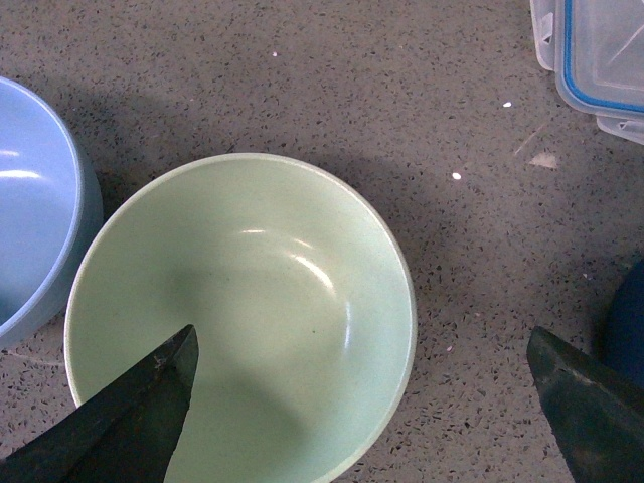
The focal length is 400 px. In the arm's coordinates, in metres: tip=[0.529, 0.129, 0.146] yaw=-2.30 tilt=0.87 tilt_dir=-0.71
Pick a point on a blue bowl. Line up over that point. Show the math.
Blue bowl: at (50, 193)
Where the gripper would land: (342, 361)
Error right in the picture ≈ -0.161 m
Error up in the picture ≈ 0.087 m
Picture right, in the arm's axes = (cos(yaw), sin(yaw)) = (cos(-2.30), sin(-2.30)) = (-0.666, -0.746)
Picture up, in the arm's axes = (-sin(yaw), cos(yaw)) = (0.746, -0.666)
Move = error right · picture right + error up · picture up = -0.161 · (-0.666, -0.746) + 0.087 · (0.746, -0.666) = (0.172, 0.062) m
Goal = tip + move = (0.529, 0.129) + (0.172, 0.062) = (0.701, 0.191) m
Distance to move = √(0.172² + 0.062²) = 0.183 m
Lined up before moving (within 0.02 m)? 0.183 ≥ 0.02, so no
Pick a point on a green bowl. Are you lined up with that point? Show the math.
Green bowl: at (256, 249)
Where the gripper would land: (342, 361)
Error right in the picture ≈ -0.044 m
Error up in the picture ≈ 0.055 m
Picture right, in the arm's axes = (cos(yaw), sin(yaw)) = (cos(-2.30), sin(-2.30)) = (-0.666, -0.746)
Picture up, in the arm's axes = (-sin(yaw), cos(yaw)) = (0.746, -0.666)
Move = error right · picture right + error up · picture up = -0.044 · (-0.666, -0.746) + 0.055 · (0.746, -0.666) = (0.070, -0.004) m
Goal = tip + move = (0.529, 0.129) + (0.070, -0.004) = (0.599, 0.125) m
Distance to move = √(0.070² + (-0.004)²) = 0.070 m
Lined up (within 0.02 m)? 0.070 ≥ 0.02, so no
